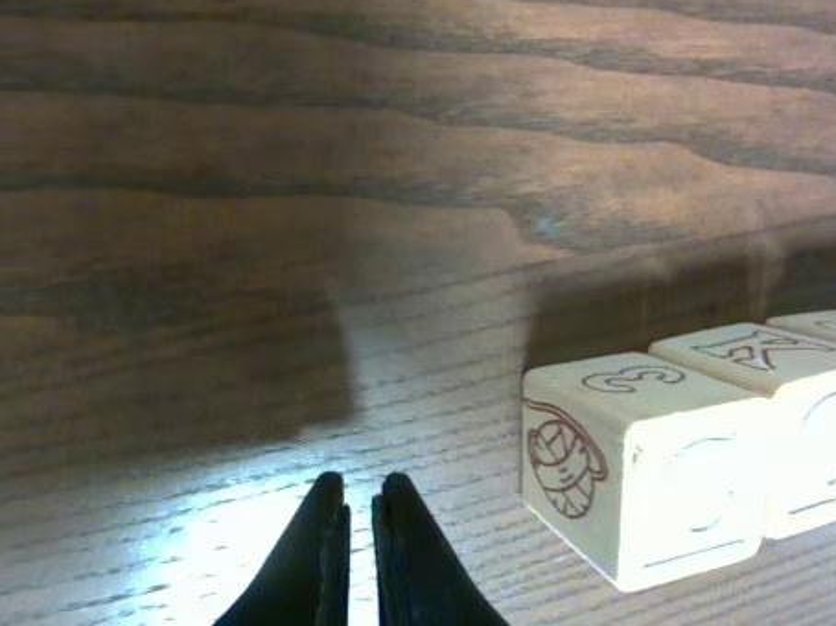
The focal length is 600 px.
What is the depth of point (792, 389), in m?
0.101
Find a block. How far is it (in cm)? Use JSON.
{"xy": [641, 431], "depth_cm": 9.2}
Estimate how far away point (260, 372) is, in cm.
10.4
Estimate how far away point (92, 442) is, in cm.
9.8
